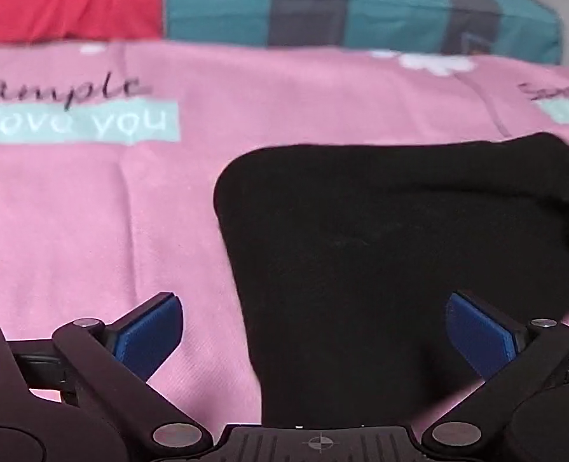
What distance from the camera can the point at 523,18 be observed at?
0.958 metres

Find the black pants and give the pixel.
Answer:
[362, 234]

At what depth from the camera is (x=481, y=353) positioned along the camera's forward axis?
0.399ft

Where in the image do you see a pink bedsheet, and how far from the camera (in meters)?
(13,234), 0.255 meters

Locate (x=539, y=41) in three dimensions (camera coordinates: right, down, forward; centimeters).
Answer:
(64.6, -47.0, 100.6)

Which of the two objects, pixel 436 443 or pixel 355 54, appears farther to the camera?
pixel 355 54

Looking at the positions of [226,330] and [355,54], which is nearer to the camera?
[226,330]

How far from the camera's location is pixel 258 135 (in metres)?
0.361

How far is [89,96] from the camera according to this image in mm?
351

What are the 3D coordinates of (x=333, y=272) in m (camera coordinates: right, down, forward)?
(0.025, 0.022, 0.247)

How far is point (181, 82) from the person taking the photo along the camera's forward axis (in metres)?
0.386

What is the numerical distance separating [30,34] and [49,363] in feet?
2.659

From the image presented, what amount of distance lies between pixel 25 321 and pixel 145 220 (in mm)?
102

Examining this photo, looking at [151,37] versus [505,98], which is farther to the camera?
[151,37]

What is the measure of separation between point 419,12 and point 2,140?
0.851m

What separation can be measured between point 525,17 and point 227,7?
2.373ft

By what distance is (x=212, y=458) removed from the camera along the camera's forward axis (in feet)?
0.199

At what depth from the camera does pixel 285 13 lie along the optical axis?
0.807 metres

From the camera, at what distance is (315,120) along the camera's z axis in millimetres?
383
